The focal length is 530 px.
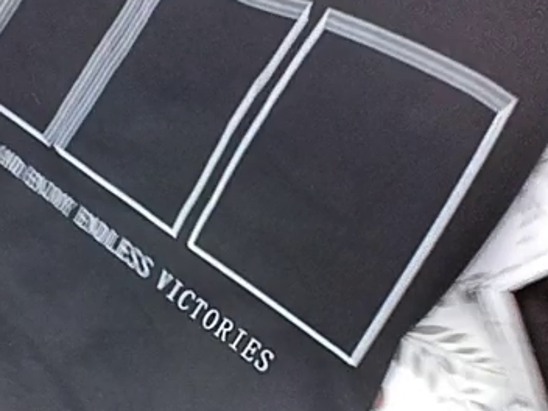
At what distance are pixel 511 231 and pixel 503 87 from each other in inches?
1.95

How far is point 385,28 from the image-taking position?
18.4 centimetres

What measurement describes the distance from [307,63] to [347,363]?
0.10m

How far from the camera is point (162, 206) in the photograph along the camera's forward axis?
19.2cm

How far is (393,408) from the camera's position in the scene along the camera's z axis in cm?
17.1

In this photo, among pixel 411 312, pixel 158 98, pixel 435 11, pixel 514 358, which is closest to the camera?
pixel 514 358

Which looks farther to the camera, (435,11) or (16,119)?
(16,119)

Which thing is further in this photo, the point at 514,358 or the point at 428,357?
the point at 428,357

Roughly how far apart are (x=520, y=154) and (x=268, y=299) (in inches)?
3.80

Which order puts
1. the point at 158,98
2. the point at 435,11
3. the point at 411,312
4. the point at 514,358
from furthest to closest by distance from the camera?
the point at 158,98, the point at 435,11, the point at 411,312, the point at 514,358

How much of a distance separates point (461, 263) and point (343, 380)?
0.172 feet

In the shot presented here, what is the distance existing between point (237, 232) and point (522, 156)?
0.10m

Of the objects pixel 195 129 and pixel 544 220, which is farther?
pixel 195 129

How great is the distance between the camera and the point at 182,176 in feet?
0.63

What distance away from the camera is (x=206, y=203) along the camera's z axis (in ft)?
0.61

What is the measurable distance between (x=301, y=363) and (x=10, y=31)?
20.4 centimetres

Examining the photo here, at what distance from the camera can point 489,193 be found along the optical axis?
161 mm

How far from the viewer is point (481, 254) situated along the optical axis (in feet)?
0.58

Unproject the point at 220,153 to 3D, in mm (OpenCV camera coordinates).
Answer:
(-19, -19, 189)

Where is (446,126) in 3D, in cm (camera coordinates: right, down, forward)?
(5.7, -2.6, 16.9)

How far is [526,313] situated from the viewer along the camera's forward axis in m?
0.14

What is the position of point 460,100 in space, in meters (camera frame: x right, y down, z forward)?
(0.063, -0.036, 0.170)

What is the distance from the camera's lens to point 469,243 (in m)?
0.16
